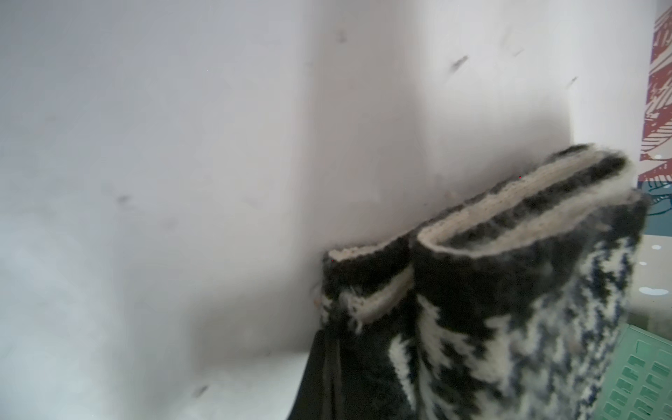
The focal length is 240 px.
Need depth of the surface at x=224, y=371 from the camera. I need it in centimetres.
around 7.9 cm
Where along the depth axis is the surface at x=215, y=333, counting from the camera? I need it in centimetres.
around 7.5 cm
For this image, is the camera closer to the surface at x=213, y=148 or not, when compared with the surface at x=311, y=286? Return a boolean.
true
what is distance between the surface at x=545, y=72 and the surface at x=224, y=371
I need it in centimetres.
around 20.9 cm
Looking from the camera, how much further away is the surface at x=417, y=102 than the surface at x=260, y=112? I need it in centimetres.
around 2.6 cm
